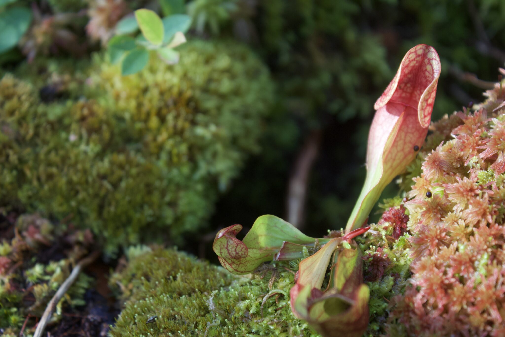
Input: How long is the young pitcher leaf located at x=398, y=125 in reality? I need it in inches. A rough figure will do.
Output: 3
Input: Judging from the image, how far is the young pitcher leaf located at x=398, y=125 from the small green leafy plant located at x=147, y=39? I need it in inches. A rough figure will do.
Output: 5
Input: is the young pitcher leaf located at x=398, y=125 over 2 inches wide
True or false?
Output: False
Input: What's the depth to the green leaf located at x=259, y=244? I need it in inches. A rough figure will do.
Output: 5
